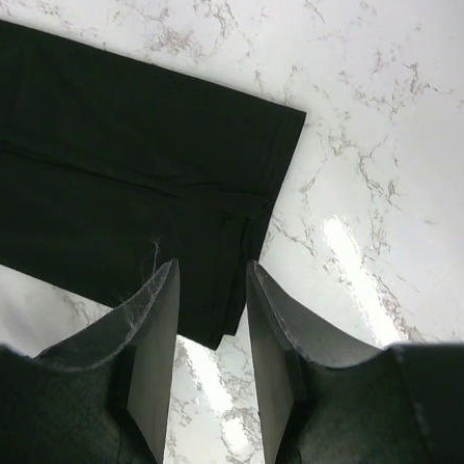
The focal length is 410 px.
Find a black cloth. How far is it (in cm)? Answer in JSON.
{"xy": [80, 165], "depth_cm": 37.4}
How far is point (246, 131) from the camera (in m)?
0.343
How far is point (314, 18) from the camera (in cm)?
33.7
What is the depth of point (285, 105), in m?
0.343
